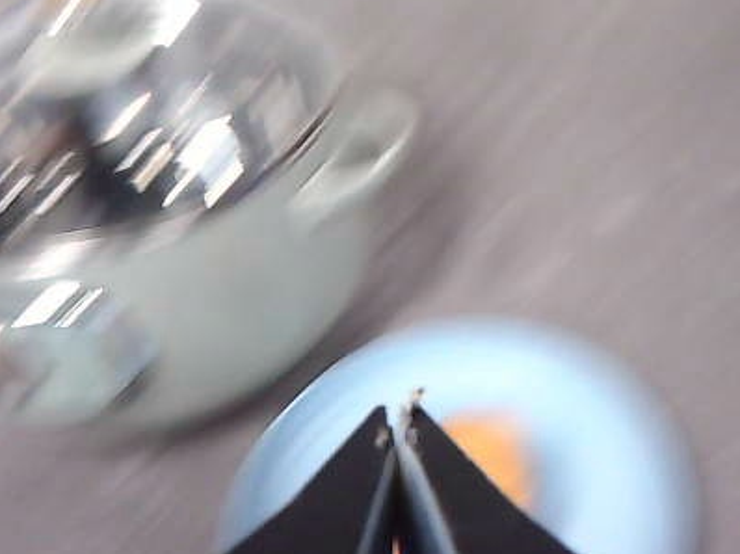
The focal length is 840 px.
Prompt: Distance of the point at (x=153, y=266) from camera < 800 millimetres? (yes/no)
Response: yes

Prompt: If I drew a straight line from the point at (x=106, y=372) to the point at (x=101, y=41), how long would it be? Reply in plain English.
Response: The straight-line distance between the point at (x=106, y=372) and the point at (x=101, y=41) is 157 millimetres.

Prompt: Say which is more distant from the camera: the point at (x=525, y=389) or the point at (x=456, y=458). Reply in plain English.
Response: Between the point at (x=525, y=389) and the point at (x=456, y=458), the one lying at greater depth is the point at (x=525, y=389).

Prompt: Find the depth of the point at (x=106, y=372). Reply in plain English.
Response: From where the picture was taken, the point at (x=106, y=372) is about 388 millimetres away.

